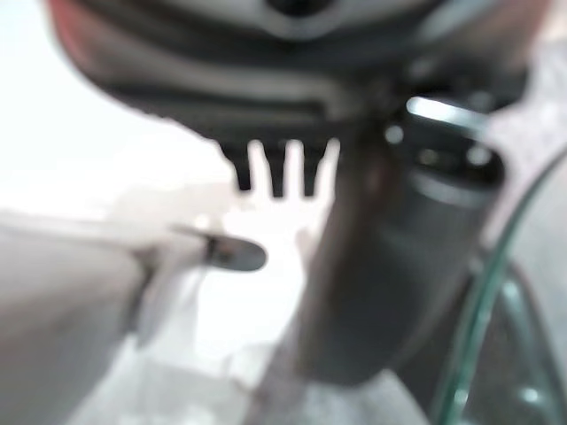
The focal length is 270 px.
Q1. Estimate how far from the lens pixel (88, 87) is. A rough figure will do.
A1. About 46 cm.

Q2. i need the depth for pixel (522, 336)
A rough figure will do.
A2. About 13 cm.

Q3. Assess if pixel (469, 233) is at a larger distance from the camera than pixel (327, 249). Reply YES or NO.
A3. NO.

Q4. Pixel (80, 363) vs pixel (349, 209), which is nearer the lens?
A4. Pixel (349, 209).

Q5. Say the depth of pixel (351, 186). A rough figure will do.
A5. About 7 cm.

